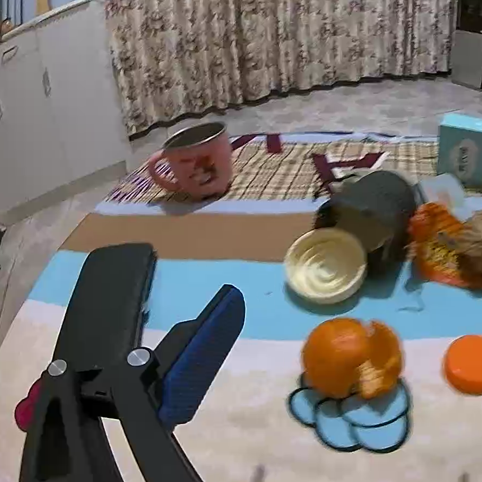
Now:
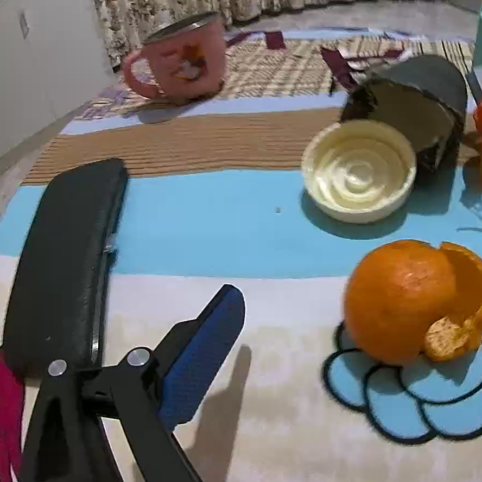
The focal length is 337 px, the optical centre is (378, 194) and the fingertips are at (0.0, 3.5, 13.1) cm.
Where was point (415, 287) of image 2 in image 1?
[340, 346]
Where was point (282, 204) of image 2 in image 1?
[271, 289]
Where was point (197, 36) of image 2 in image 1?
[209, 148]
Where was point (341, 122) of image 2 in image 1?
[315, 229]
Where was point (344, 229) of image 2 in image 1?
[315, 308]
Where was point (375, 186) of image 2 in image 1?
[337, 277]
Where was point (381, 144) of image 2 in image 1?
[343, 246]
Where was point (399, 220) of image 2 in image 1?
[355, 302]
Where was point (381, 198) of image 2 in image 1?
[341, 286]
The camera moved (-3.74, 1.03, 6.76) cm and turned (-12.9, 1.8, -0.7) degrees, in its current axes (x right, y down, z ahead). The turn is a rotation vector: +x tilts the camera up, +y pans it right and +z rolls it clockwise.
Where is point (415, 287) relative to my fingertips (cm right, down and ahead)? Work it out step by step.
Match in image 1: (340, 346)
Lens distortion: large, but it has little effect on this depth
Corrected for the turn = (340, 346) rotated by (12.9, -1.8, 0.7) degrees = (331, 262)
Shift in x = 331 − 415 = -84 px
Pixels from centre = 331 − 378 = -47 px
Depth = (focal length × move right − pixels from centre × move ahead) / shift = (337 × (-3.74) − (-47) × 6.76) / (-84) = (-1260.38 − (-317.72)) / (-84) = -942.66 / (-84) = 11.2 cm
Right of the camera = (x − centre x) × depth / focal length = (415 − 378) × 11.2 / 337 = 1.2 cm
Down from the camera = (y − centre y) × depth / focal length = (287 − 194) × 11.2 / 337 = 3.1 cm
From the fingertips = (right, down, depth) − fingertips = (1.2, 3.1, 11.2) − (0.0, 3.5, 13.1) = (1.2, -0.4, -1.9) cm
Is that point where the fingertips would close? yes
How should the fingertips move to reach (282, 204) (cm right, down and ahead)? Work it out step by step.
Match in image 1: (271, 289)
Lens distortion: too large to triangulate
Estimated depth ≈ 18.3 cm
Right of the camera ≈ -5.4 cm
Down from the camera ≈ 0.6 cm
From the fingertips = (right, down, depth) − fingertips = (-5.4, 0.6, 18.3) − (0.0, 3.5, 13.1) = (-5.4, -2.9, 5.2) cm
Is that point where the fingertips would close? no
